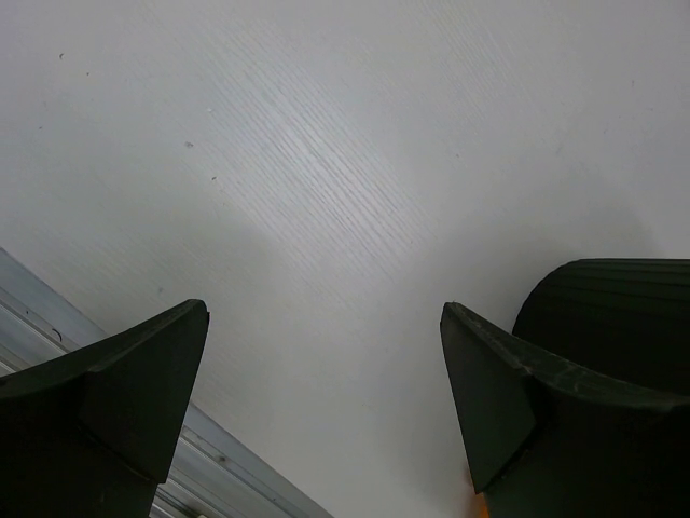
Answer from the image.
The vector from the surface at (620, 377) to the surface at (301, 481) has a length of 252 millimeters.
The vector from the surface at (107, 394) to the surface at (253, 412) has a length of 256 millimeters.
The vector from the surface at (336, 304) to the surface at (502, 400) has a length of 251 millimeters.
